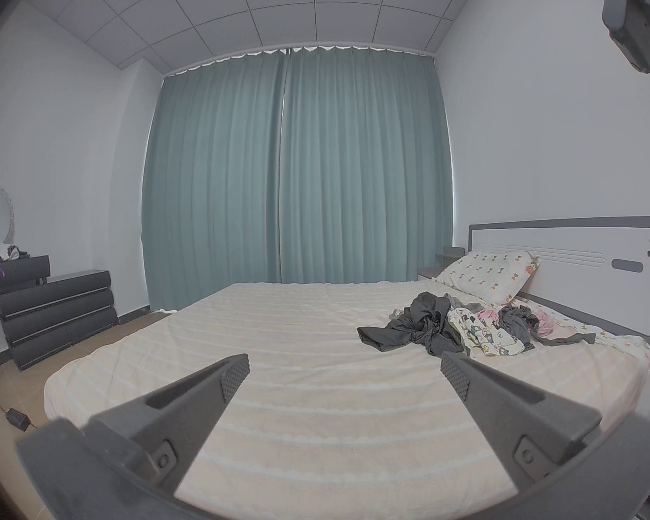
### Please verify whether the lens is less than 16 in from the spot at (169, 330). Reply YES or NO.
NO

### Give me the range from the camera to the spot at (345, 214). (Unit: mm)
Roughly 1788 mm

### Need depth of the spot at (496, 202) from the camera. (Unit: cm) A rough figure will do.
Roughly 113 cm

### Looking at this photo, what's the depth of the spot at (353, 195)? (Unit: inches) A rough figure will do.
Roughly 70 in

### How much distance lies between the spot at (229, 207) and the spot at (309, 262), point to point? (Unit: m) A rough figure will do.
Roughly 0.93 m

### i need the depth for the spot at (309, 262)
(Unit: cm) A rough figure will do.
Roughly 184 cm

